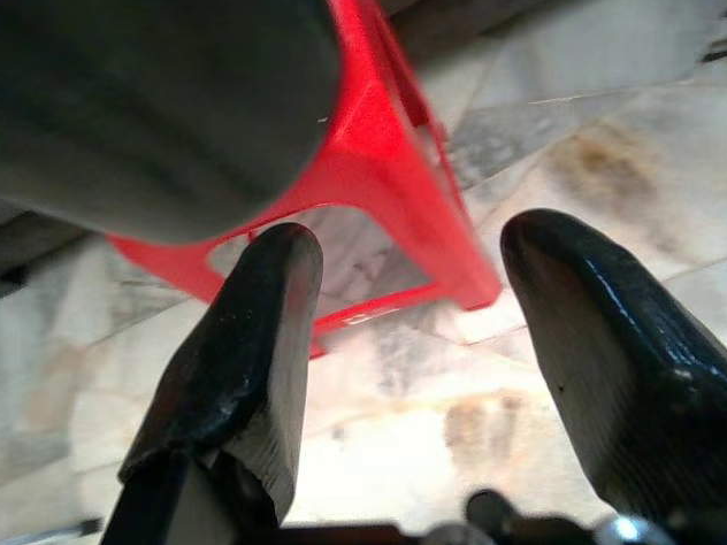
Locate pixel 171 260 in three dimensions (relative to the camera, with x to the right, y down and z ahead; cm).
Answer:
(-17.8, -1.1, 43.1)

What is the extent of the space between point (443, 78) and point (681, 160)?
0.382 meters

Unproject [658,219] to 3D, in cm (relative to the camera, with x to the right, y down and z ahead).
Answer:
(38.6, -7.0, 60.3)

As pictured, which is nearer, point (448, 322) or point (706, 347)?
point (706, 347)

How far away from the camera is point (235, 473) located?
0.209 ft

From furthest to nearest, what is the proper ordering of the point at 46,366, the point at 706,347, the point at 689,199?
the point at 46,366 > the point at 689,199 > the point at 706,347

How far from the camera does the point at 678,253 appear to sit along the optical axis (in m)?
0.583

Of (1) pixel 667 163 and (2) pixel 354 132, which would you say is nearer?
(2) pixel 354 132

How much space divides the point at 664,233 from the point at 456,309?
28.7cm

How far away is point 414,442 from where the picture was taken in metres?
0.660

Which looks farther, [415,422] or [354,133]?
[415,422]

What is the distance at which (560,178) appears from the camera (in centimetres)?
66.5

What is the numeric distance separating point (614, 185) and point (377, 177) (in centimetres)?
46.3

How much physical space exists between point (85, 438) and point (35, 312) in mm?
356

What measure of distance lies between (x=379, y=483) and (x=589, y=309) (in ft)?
2.173

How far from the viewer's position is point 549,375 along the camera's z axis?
0.084 m

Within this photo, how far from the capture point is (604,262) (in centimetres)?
6.9

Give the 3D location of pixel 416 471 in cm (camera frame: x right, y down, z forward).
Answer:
(7.5, 27.8, 64.5)

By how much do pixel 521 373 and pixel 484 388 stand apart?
0.054 metres

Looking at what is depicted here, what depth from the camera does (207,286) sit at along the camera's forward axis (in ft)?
1.578

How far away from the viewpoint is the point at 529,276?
0.292 ft

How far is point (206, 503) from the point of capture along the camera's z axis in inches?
2.39

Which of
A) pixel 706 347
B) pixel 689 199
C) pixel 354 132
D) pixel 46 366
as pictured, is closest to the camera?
pixel 706 347
